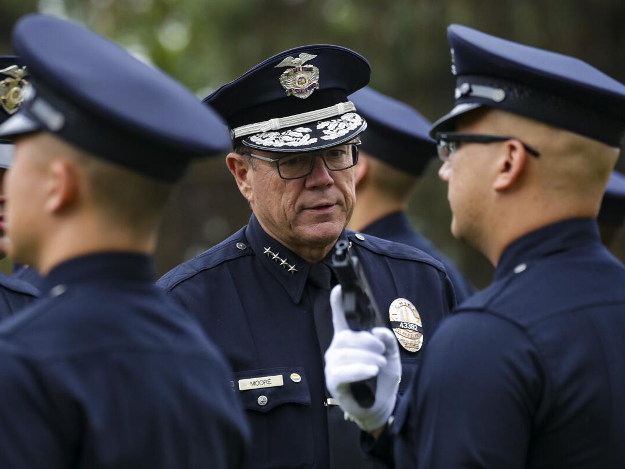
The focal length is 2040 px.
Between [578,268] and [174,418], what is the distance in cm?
160

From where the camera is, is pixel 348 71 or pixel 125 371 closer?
pixel 125 371

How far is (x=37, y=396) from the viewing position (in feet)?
13.0

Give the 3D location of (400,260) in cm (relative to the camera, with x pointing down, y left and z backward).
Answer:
(10, -34, -789)

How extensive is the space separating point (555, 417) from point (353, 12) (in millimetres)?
12816

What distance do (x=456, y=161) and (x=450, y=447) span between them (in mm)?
1008

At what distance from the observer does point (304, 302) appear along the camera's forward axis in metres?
7.45

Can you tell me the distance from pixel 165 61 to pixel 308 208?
578 inches

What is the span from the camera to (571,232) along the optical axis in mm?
5467

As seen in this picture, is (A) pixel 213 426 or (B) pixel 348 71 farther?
(B) pixel 348 71

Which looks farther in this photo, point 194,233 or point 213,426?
point 194,233

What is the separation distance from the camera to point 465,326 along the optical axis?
17.2ft

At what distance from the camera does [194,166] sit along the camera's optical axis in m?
22.5

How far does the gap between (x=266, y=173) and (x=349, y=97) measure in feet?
12.5

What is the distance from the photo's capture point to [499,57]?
5550mm

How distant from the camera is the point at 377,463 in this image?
22.4 ft

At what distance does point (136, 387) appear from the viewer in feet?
13.8

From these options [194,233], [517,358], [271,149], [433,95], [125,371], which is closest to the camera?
[125,371]

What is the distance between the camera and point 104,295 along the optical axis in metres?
4.37

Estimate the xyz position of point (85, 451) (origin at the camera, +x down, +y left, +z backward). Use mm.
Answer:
(429, 448, -4040)

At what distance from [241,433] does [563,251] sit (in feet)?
4.04

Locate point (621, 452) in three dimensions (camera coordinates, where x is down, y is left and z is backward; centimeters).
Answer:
(54, -77, -512)

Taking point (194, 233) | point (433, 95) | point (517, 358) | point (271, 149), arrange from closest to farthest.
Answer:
point (517, 358)
point (271, 149)
point (433, 95)
point (194, 233)
